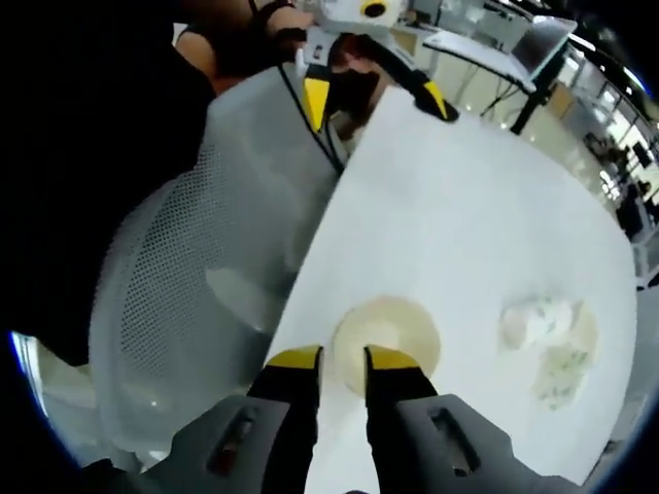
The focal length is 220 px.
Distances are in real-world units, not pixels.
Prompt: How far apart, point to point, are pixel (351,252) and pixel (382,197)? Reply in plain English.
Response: Around 90 millimetres, point to point.

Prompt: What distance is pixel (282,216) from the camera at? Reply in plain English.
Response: That's 252 millimetres.

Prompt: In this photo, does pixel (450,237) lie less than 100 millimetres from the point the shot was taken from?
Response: Nope.

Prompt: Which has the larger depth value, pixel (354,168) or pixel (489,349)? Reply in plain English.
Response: Pixel (354,168) is deeper.

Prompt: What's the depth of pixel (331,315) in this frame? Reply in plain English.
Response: The depth is 227 millimetres.

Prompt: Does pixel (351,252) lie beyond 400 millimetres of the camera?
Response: Nope.

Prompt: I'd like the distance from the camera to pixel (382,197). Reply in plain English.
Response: The depth is 282 millimetres.

